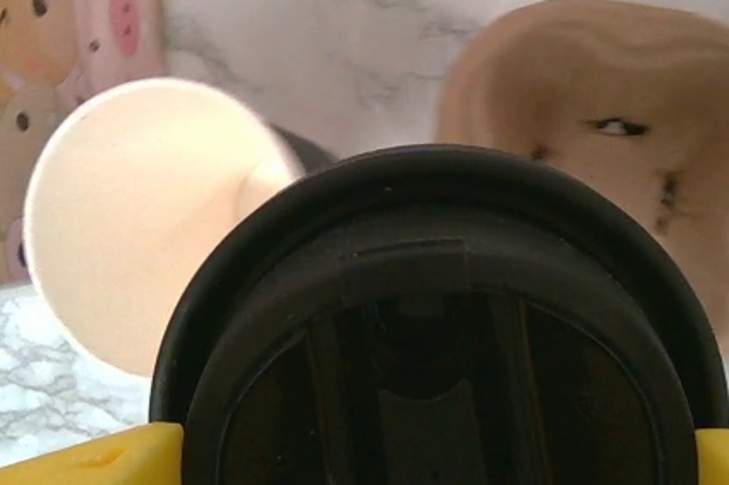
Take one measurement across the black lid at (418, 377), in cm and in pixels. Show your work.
Physical size ≈ 8.3 cm
Opposite edges: (156, 377), (722, 377)
Size in pixels = 722 - 156 = 566 px
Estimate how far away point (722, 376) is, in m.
0.100
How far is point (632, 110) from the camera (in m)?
0.224
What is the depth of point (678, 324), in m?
0.099
